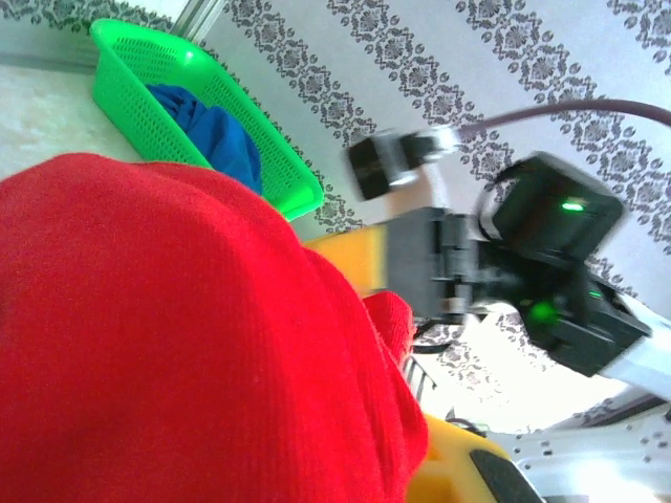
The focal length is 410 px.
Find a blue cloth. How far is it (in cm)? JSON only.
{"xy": [215, 131], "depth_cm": 61.2}
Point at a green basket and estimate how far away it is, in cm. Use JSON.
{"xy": [138, 57], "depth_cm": 62.9}
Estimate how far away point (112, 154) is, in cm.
55.5
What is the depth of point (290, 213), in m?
0.62
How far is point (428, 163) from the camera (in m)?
0.28
